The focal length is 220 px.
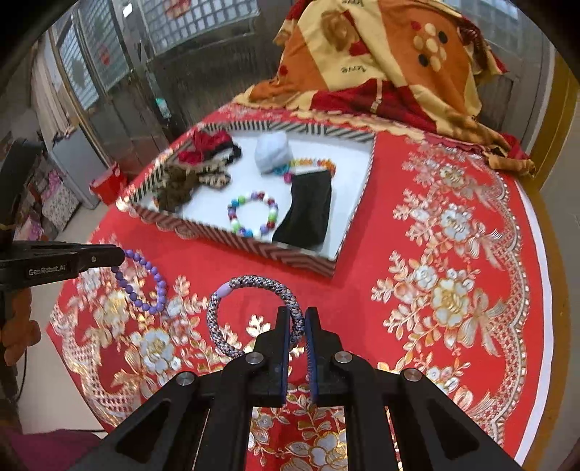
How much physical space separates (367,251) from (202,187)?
254 millimetres

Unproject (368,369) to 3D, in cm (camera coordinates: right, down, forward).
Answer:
(2.6, 3.8, 6.6)

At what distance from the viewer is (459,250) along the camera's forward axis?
8.25 inches

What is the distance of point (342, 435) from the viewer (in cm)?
13.8

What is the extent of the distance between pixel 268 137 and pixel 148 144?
58.01 inches

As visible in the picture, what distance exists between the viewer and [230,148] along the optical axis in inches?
13.54

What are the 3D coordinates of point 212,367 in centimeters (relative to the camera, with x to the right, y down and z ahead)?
(-7.4, 10.2, 18.1)

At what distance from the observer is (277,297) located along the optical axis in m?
0.211

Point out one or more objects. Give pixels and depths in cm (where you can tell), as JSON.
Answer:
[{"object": "grey-and-white braided bracelet", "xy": [250, 283]}, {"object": "black pouch", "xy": [308, 214], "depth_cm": 21.1}, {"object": "multicoloured bead bracelet", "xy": [254, 214]}, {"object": "tray", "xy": [254, 246], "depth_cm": 21.9}, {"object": "patterned blanket", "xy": [381, 62]}]

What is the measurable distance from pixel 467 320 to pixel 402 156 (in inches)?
10.55

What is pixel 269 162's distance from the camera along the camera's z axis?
0.282m

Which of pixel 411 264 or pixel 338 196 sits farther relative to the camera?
pixel 338 196

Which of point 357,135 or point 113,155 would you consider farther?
point 113,155

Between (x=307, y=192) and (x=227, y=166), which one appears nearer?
(x=307, y=192)

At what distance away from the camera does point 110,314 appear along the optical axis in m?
0.220

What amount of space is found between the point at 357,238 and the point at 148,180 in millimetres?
338

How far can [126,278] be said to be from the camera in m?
0.246

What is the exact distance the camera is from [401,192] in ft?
0.867
